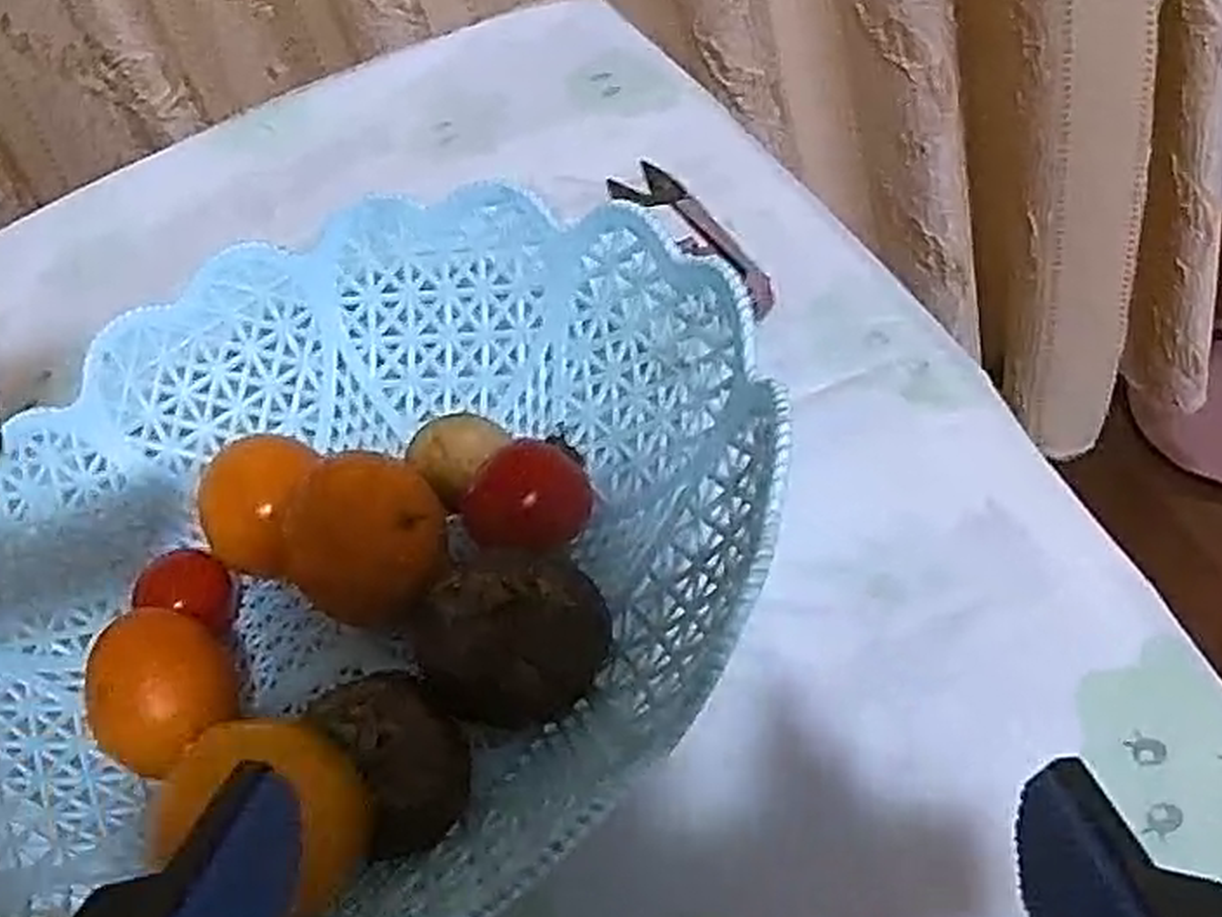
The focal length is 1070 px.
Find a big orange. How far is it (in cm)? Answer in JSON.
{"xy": [250, 480], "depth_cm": 25.0}
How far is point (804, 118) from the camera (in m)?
0.808
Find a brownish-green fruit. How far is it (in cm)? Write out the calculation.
Position in the image: (405, 747)
Edge pixels: (363, 678), (439, 840)
Span in the image = sqrt((439 - 363)**2 + (840 - 678)**2) = 179 px
True span ~ 3.6 cm
Depth = focal length * true span / span in the image = 1070 * 3.6 / 179 = 21.5 cm
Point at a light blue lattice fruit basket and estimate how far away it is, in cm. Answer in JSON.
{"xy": [608, 339], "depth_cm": 25.5}
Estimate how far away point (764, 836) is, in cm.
19.5
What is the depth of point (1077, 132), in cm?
79.8
